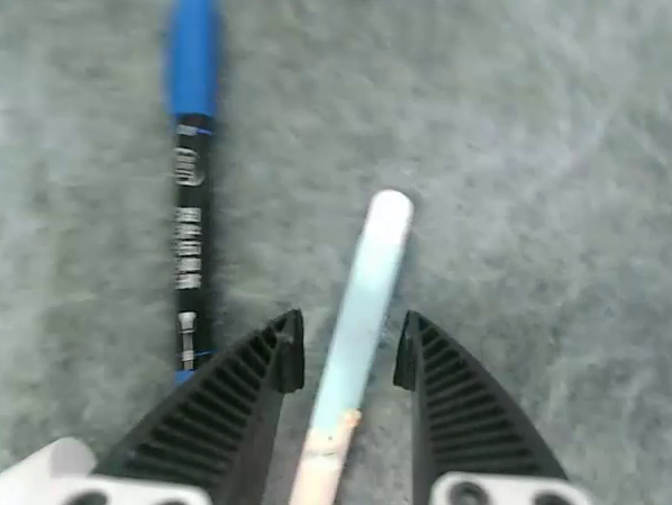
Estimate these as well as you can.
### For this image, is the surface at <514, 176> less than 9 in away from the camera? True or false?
True

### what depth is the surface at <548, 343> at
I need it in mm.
Approx. 145 mm

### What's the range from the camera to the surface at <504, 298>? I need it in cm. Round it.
Approx. 15 cm

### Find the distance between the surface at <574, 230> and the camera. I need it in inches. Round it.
Approx. 6 in

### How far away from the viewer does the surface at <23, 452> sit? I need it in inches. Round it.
Approx. 7 in

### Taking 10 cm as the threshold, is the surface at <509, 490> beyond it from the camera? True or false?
False

